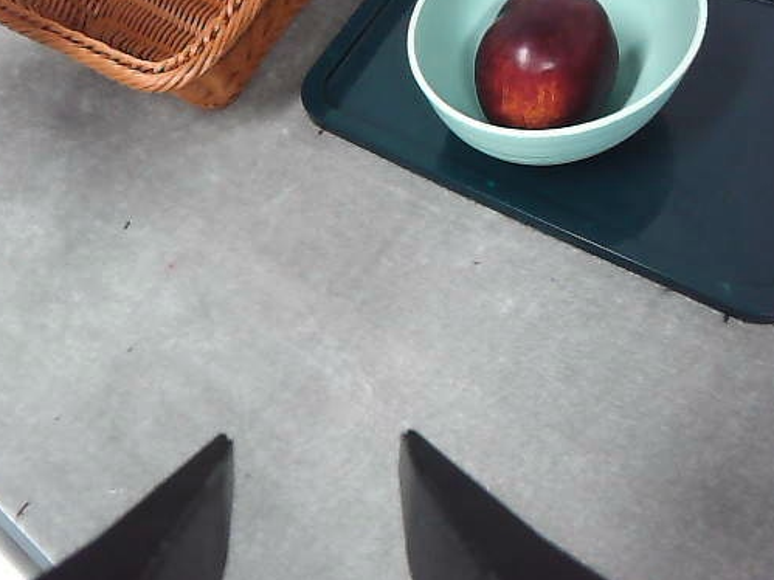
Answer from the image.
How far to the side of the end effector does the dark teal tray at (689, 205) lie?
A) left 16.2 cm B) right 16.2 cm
B

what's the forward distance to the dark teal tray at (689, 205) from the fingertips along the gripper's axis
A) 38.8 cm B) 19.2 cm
B

